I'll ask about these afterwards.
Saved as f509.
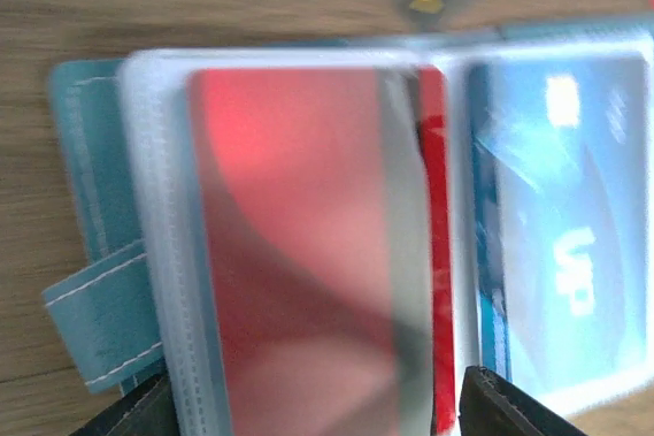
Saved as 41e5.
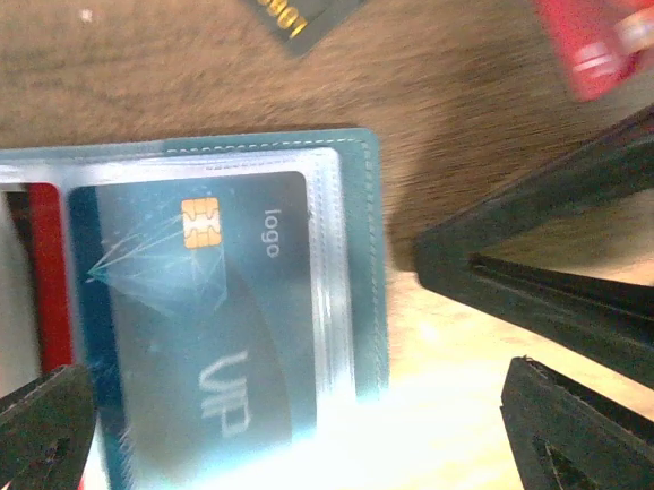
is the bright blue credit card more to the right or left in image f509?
right

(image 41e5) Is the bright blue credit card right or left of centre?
left

